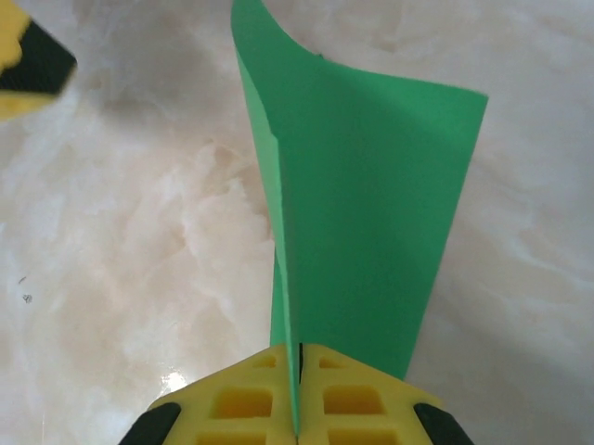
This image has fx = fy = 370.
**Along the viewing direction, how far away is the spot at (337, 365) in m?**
0.08

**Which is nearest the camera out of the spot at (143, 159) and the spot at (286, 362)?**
spot at (286, 362)

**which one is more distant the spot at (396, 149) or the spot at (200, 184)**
spot at (200, 184)

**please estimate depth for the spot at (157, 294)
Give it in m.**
0.13

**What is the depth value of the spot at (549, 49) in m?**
0.12

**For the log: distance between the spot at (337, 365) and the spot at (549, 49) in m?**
0.12

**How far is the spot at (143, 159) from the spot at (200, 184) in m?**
0.03

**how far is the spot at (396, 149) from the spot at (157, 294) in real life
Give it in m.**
0.10

